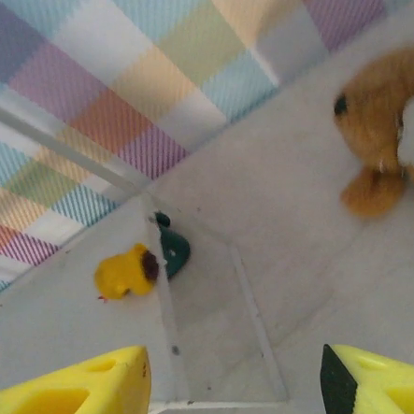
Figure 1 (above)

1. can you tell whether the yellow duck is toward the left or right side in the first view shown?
Left.
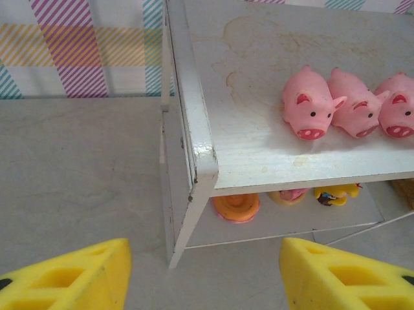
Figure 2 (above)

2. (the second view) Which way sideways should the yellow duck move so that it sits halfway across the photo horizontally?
Left.
